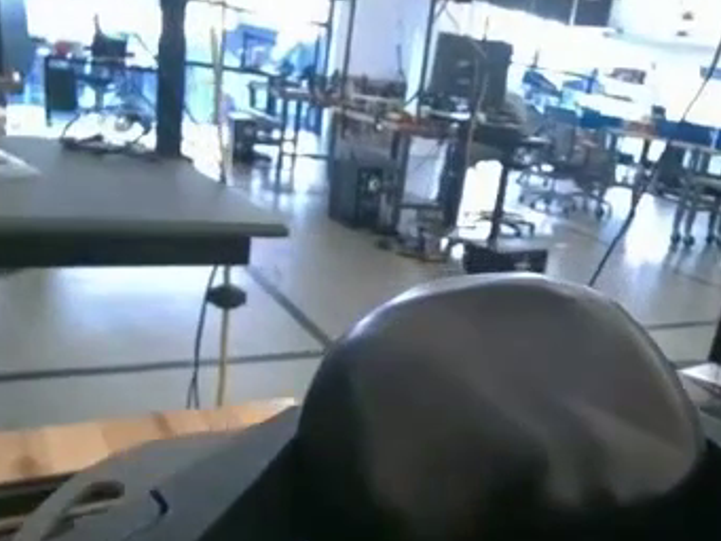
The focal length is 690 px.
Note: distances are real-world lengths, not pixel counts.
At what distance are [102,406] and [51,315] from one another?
81.6 centimetres

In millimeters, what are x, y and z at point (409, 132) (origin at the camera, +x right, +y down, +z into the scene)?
(329, -884, 4475)

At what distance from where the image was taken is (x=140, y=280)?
11.495 feet

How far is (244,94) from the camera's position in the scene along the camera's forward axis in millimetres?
5113

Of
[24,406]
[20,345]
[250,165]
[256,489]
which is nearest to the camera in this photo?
[256,489]

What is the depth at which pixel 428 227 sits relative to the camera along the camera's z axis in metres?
4.508

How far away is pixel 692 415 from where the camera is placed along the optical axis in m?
0.084

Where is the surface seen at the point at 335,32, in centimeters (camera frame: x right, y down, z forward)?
(-15.7, -166.6, 499.4)

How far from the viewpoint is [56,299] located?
10.360 ft

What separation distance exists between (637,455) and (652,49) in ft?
17.207

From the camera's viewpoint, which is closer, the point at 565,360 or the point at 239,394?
the point at 565,360

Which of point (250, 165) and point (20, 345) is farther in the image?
point (250, 165)

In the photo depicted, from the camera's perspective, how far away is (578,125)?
477.2cm

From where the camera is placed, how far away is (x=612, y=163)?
4657mm

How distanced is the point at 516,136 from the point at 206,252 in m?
3.583

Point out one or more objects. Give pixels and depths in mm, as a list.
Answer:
- black ball (497, 451): 78 mm

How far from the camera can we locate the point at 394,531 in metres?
0.078

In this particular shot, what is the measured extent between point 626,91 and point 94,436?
189.66 inches
